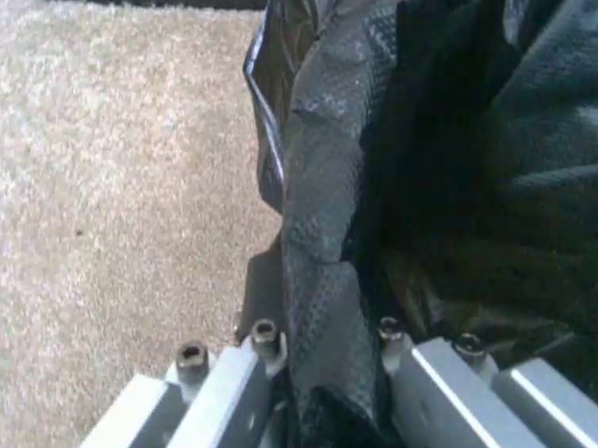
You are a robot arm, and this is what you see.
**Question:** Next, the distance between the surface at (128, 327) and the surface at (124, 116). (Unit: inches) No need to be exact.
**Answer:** 6

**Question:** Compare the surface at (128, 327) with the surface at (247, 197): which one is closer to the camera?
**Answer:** surface at (128, 327)

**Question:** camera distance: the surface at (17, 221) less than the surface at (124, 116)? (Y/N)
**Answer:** Y

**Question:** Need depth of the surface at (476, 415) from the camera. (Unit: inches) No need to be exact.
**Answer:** 2

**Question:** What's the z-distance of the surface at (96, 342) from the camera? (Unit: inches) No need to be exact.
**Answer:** 12

